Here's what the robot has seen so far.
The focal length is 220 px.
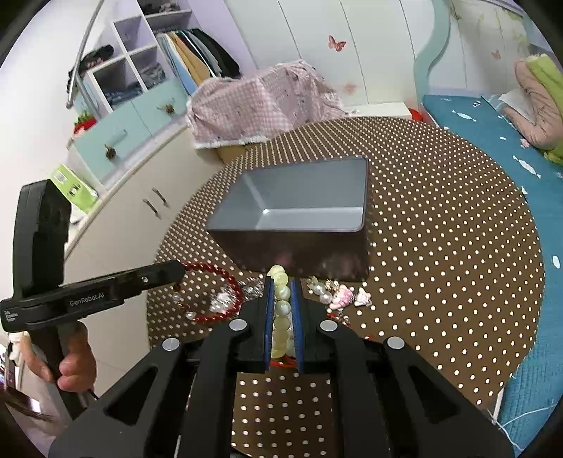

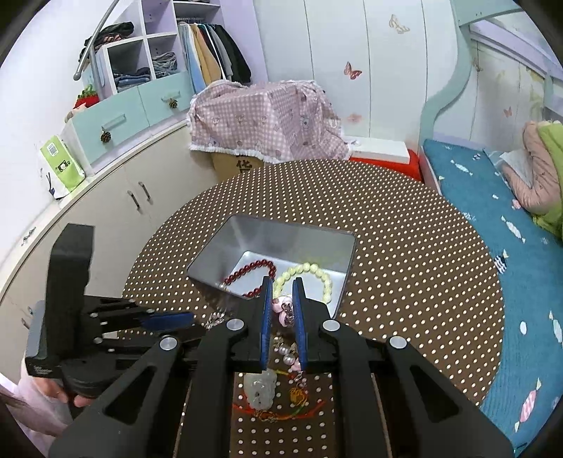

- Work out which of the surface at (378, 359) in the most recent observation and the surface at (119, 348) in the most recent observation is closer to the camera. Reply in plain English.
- The surface at (378, 359) in the most recent observation is nearer.
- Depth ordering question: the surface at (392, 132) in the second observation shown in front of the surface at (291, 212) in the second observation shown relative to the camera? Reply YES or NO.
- NO
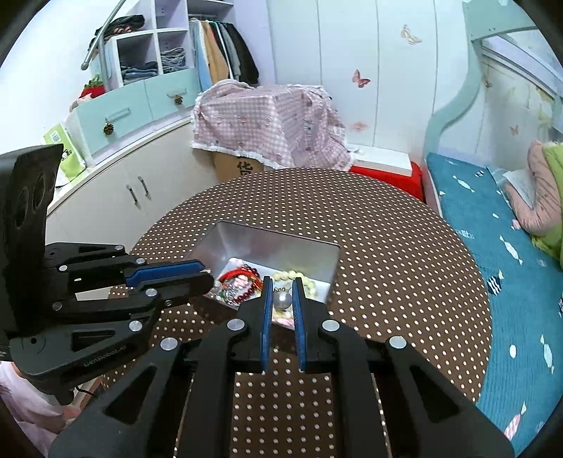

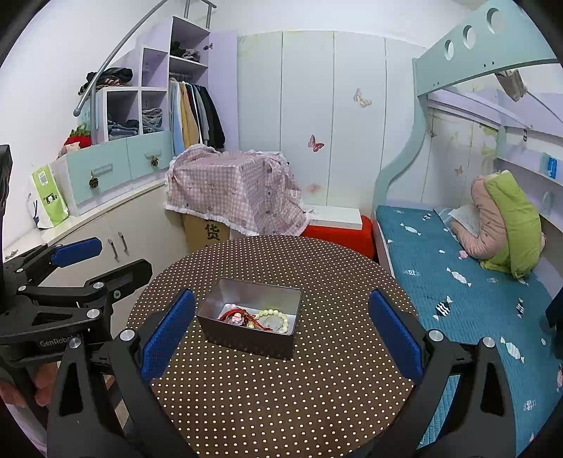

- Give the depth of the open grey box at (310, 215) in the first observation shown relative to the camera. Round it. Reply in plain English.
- Approximately 26 centimeters.
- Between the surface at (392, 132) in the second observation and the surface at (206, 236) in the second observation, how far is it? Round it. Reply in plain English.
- That's roughly 151 centimeters.
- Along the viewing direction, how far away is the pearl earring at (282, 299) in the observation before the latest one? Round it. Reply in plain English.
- Looks like 12 centimeters.
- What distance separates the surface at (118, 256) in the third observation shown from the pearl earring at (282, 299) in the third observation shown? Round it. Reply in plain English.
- That's roughly 12 centimeters.
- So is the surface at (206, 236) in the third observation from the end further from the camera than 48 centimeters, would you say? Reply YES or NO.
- NO
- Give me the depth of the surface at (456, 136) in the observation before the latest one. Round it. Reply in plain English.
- Roughly 102 centimeters.
